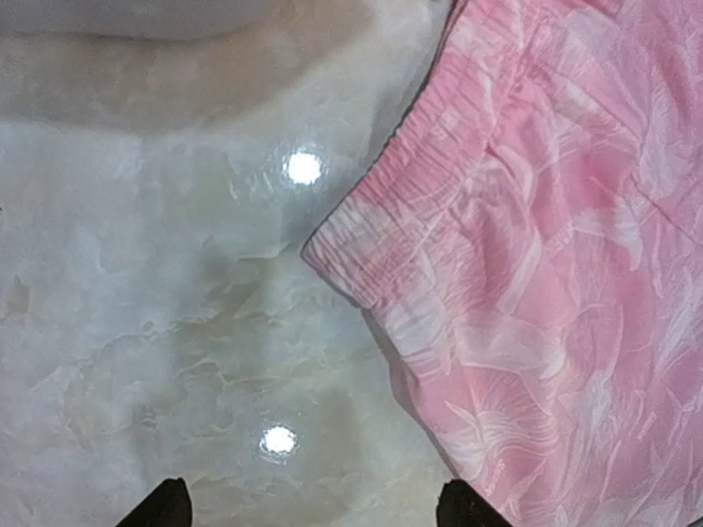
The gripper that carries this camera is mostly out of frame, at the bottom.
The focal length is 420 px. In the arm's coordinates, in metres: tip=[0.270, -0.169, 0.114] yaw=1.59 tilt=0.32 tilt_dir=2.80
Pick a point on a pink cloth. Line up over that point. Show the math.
Pink cloth: pixel (521, 240)
Where the gripper would land: (287, 362)
Offset right in the image: about 0.114 m
Offset up in the image: about 0.063 m
Image right, in the arm's axes = (cos(yaw), sin(yaw)) = (cos(1.59), sin(1.59)) = (-0.019, 1.000)
Image up, in the arm's axes = (-sin(yaw), cos(yaw)) = (-1.000, -0.019)
Move = offset right * image right + offset up * image up = 0.114 * (-0.019, 1.000) + 0.063 * (-1.000, -0.019) = (-0.065, 0.113) m
New position = tip + move = (0.270, -0.169) + (-0.065, 0.113) = (0.205, -0.056) m
Length of the move = sqrt((-0.065)^2 + 0.113^2) = 0.130 m
Lined up already (within 0.02 m)? 0.130 >= 0.02, so no
